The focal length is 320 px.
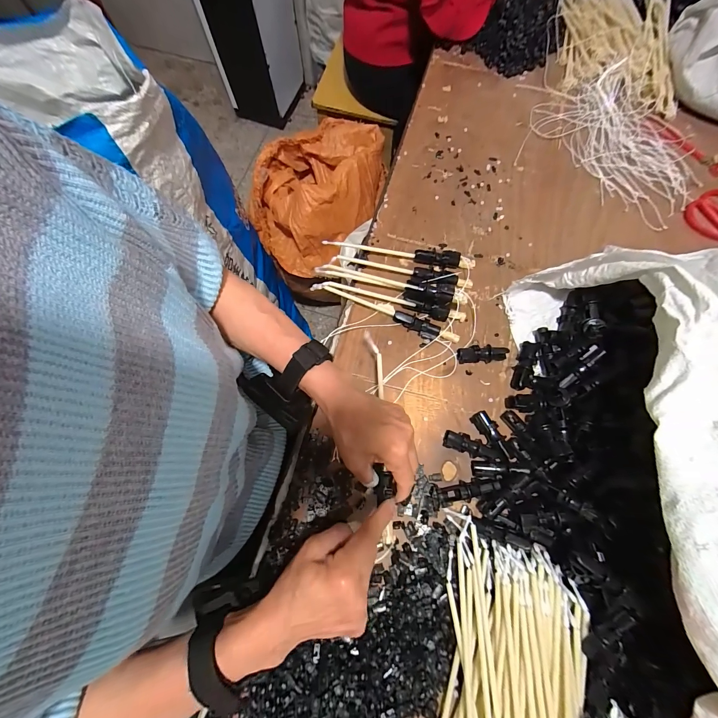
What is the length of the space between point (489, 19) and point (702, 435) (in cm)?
79.0

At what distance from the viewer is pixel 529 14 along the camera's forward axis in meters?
0.61

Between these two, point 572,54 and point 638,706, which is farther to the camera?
point 572,54

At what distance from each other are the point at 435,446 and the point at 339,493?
0.446ft

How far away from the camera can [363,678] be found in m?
0.33

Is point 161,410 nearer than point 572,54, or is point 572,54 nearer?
point 161,410

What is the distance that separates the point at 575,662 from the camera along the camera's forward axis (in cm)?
31.9

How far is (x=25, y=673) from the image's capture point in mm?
151

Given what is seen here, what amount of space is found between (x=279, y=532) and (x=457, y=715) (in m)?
0.26

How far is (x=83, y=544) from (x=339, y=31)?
1.39m

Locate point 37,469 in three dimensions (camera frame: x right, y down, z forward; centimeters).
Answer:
(-14.3, 4.9, 14.0)

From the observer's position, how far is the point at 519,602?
0.33 metres

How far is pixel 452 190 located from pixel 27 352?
0.56 m

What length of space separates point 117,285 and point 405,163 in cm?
50.2

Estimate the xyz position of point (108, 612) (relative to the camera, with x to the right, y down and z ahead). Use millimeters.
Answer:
(-141, 143, 179)

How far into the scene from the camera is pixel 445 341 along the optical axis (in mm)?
453

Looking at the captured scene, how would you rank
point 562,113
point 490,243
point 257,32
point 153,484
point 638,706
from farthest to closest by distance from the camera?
point 257,32 → point 562,113 → point 490,243 → point 638,706 → point 153,484

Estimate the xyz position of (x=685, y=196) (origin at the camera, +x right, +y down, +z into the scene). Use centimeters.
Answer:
(52.8, -26.2, 51.2)

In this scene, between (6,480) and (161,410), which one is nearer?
(6,480)

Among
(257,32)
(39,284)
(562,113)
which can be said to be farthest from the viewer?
(257,32)

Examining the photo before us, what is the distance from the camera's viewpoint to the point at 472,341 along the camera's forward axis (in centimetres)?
45.6

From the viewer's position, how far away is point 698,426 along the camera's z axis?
0.25 meters

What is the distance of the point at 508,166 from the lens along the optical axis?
0.54m
